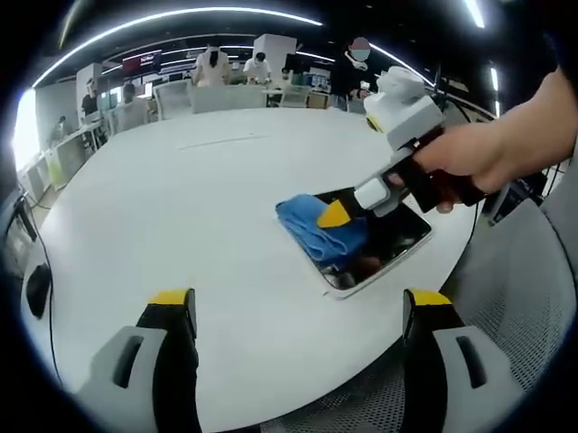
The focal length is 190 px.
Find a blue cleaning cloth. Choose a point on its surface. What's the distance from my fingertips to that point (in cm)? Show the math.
Where the fingertips would meet: pixel (292, 290), depth ~ 12.4 cm
Blue cleaning cloth: pixel (336, 245), depth ~ 21.0 cm
Ahead = object depth - fingertip depth = 21.0 - 12.4 = 8.6 cm
Right of the fingertips ~ 4.7 cm
Down from the fingertips ~ -1.7 cm
Total distance = sqrt(ahead**2 + right**2 + down**2) = sqrt(8.6**2 + 4.7**2 + (-1.7)**2) = 9.9 cm
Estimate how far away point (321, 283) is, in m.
0.20
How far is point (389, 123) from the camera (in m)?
0.14
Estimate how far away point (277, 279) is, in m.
0.20
